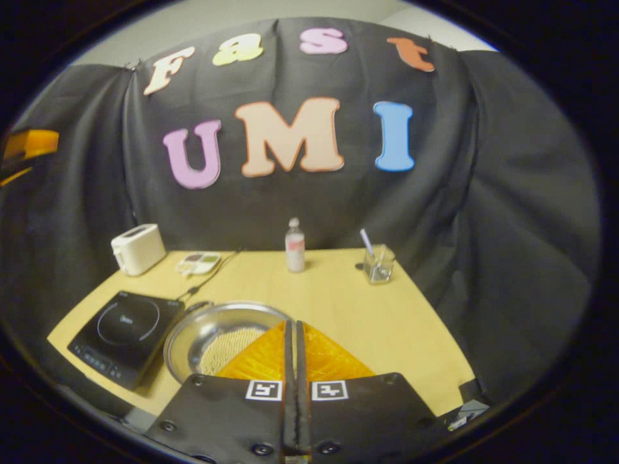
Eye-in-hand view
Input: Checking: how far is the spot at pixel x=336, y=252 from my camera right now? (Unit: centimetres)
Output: About 82.7 centimetres
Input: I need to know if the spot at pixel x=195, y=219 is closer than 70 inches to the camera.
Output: Yes
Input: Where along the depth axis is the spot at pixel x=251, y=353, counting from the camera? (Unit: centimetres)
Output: About 9.3 centimetres
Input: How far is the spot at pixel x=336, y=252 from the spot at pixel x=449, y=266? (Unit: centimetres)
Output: About 57.9 centimetres
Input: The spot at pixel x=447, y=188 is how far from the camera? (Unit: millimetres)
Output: About 716 millimetres
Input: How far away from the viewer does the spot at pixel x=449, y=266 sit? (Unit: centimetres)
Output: About 82.9 centimetres
